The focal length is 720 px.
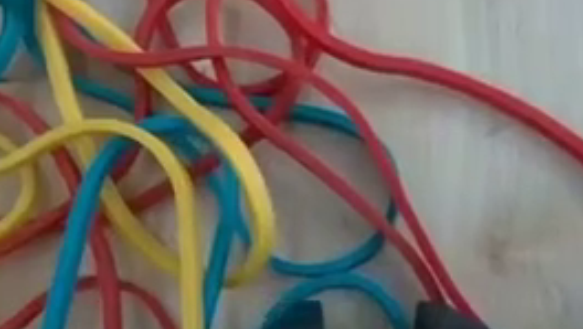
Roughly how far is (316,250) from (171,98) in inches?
1.26

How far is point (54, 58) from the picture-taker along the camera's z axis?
0.392ft

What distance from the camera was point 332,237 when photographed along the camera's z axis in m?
0.111

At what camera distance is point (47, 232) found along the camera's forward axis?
0.386ft

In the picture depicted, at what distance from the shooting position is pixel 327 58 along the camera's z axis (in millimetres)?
120

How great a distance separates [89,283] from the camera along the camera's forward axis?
0.114 m

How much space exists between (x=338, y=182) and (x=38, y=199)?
0.161 feet

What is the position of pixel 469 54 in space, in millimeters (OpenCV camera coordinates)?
(29, -18, 116)

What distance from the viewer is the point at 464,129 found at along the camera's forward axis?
0.371 feet

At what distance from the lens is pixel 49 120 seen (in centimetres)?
12.3

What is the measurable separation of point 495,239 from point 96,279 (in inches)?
2.45

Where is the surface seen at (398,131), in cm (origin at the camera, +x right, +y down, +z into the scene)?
(1.7, -0.5, 11.5)

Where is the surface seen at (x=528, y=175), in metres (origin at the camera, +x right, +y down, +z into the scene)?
(0.036, 0.002, 0.110)

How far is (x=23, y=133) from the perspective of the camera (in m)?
0.123

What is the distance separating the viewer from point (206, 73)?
0.120 meters

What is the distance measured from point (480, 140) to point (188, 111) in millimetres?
45

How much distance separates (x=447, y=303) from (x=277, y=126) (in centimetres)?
3.8

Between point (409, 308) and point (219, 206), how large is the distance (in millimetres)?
33
